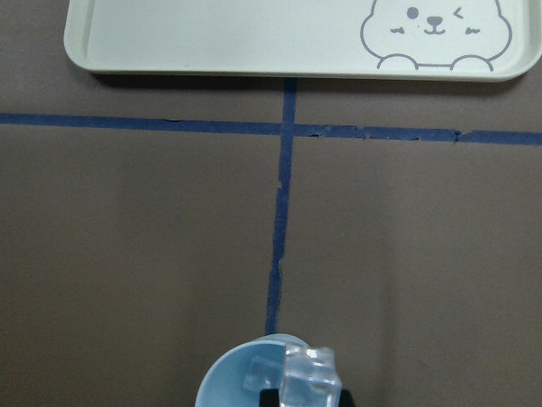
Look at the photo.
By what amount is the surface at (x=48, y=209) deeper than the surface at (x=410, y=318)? About 0.045 metres
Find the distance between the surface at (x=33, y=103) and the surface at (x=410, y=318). About 0.352 metres
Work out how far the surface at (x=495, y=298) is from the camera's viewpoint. About 0.272 metres
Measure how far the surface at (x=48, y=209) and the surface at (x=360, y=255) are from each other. About 0.252 metres
